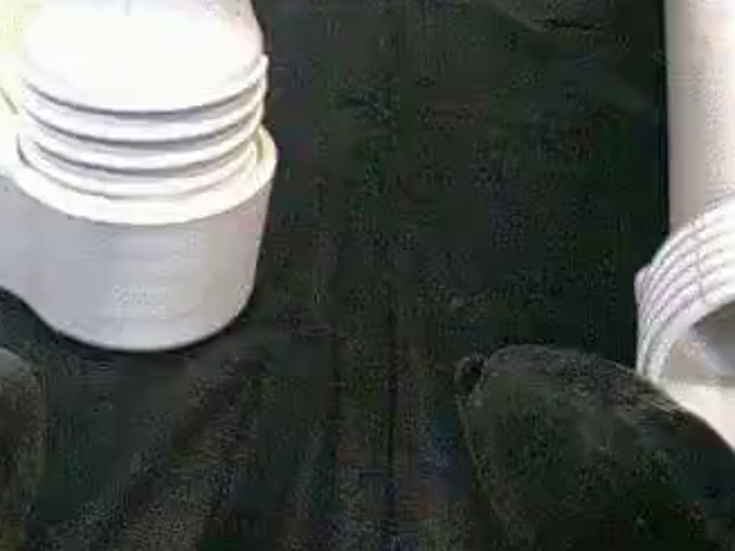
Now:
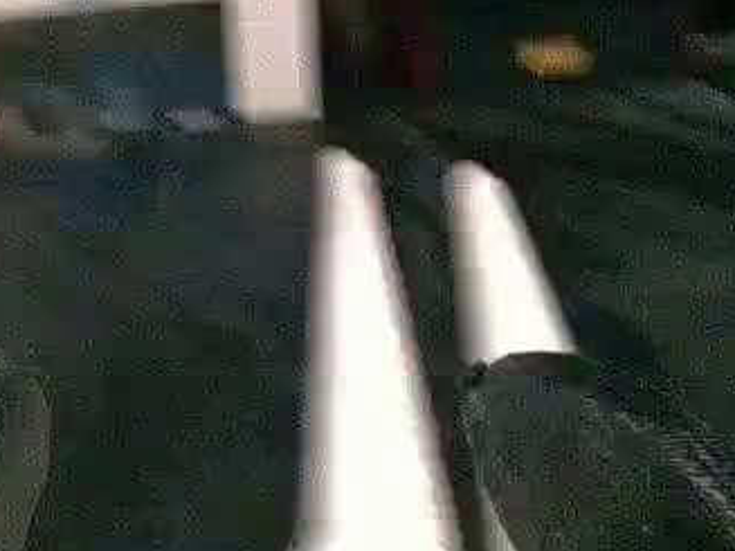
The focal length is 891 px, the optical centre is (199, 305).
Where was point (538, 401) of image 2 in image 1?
on the gripper
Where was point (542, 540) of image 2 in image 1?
on the gripper
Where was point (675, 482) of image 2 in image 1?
on the gripper
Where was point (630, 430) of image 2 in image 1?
on the gripper
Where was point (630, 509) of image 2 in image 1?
on the gripper
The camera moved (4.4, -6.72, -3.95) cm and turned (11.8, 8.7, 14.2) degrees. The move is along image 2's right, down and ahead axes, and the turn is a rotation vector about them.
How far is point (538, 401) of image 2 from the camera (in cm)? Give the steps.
In image 1: it moves with the camera, so can't triangulate
Depth ≈ 9.2 cm
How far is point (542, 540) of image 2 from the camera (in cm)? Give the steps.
In image 1: it moves with the camera, so can't triangulate
Depth ≈ 9.1 cm
